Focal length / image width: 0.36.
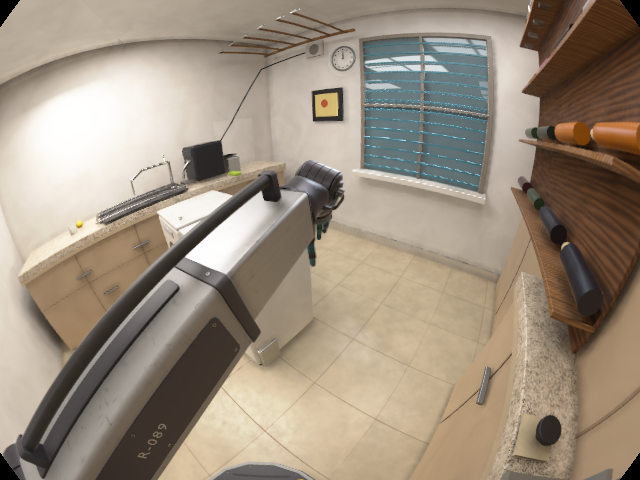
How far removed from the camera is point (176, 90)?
187.2 centimetres

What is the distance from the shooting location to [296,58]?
234.4 cm

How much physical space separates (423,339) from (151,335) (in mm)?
1778

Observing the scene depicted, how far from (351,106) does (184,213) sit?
79.12 inches

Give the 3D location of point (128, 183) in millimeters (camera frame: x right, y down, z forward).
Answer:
(-2042, -602, 1823)

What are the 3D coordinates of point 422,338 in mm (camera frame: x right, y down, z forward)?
(771, 741, 1517)

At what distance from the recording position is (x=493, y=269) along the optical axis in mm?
1953

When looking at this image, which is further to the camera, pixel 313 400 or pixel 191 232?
pixel 313 400

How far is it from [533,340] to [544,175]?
45.76 inches

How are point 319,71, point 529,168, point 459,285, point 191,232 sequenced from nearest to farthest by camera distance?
point 191,232 < point 529,168 < point 459,285 < point 319,71

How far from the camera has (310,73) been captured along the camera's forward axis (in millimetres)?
2345

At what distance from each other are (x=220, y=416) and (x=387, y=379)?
1.075 metres

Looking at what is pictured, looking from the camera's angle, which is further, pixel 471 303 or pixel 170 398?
pixel 471 303

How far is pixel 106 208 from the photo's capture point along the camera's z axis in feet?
5.514

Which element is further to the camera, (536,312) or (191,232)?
(536,312)

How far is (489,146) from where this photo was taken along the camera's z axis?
1.530 m

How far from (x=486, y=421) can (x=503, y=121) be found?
2147 mm

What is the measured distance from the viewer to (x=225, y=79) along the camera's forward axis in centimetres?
228.0

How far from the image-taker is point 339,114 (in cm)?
235.1

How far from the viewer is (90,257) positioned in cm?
126.5

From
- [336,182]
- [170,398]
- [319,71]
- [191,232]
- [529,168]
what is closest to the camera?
[170,398]

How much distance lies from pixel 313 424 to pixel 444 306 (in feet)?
4.713

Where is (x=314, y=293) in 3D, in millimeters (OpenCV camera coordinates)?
(-49, 480, 2038)
